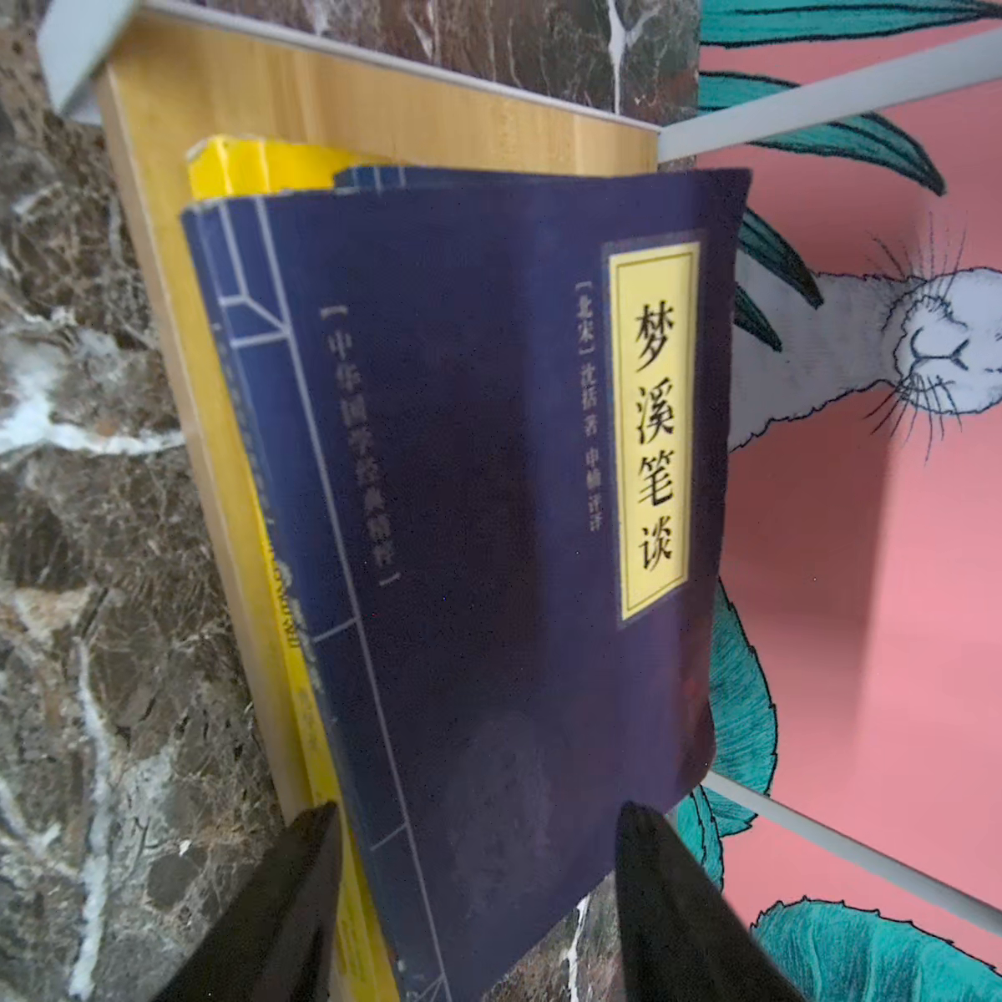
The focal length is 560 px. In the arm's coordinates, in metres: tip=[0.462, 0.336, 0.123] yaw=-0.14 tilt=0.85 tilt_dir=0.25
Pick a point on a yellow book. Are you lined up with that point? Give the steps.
Yellow book: pixel (252, 169)
Where the gripper would land if it went straight down: (360, 766)
Gap right in the image ≈ -0.007 m
Gap up in the image ≈ 0.107 m
Image right, in the arm's axes = (cos(yaw), sin(yaw)) = (cos(-0.14), sin(-0.14)) = (0.990, -0.140)
Image up, in the arm's axes = (-sin(yaw), cos(yaw)) = (0.140, 0.990)
Move = gap right × image right + gap up × image up = -0.007 × (0.990, -0.140) + 0.107 × (0.140, 0.990) = (0.008, 0.107) m
New position = tip + move = (0.462, 0.336) + (0.008, 0.107) = (0.470, 0.443) m
Distance to move = √(0.008² + 0.107²) = 0.107 m
Lined up (within 0.02 m)? 0.107 ≥ 0.02, so no
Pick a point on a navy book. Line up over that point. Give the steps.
Navy book: pixel (504, 485)
Where the gripper would land if it went straight down: (360, 766)
Gap right in the image ≈ 0.032 m
Gap up in the image ≈ 0.051 m
Image right, in the arm's axes = (cos(yaw), sin(yaw)) = (cos(-0.14), sin(-0.14)) = (0.990, -0.140)
Image up, in the arm's axes = (-sin(yaw), cos(yaw)) = (0.140, 0.990)
Move = gap right × image right + gap up × image up = 0.032 × (0.990, -0.140) + 0.051 × (0.140, 0.990) = (0.039, 0.046) m
New position = tip + move = (0.462, 0.336) + (0.039, 0.046) = (0.501, 0.382) m
Distance to move = √(0.039² + 0.046²) = 0.060 m
Lined up already (within 0.02 m)? 0.060 ≥ 0.02, so no
